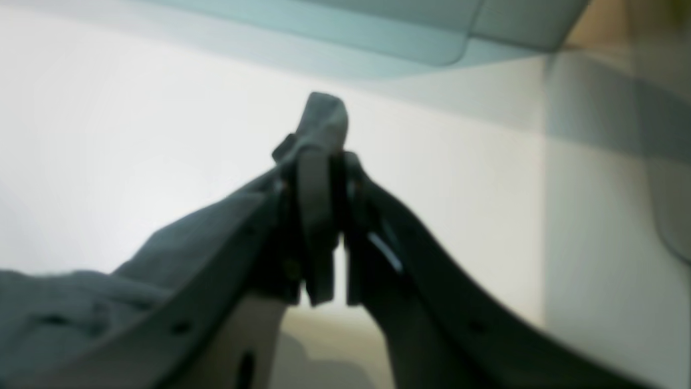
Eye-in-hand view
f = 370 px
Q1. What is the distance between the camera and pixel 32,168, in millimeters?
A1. Approximately 347 millimeters.

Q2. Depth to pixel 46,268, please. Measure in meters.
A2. Maybe 0.300 meters.

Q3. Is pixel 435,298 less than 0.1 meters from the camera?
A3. Yes.

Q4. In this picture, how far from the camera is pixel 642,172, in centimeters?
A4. About 37.4 centimeters from the camera.

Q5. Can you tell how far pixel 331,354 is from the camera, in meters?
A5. 0.281 meters from the camera.

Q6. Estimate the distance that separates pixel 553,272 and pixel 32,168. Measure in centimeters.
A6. Roughly 49.9 centimeters.

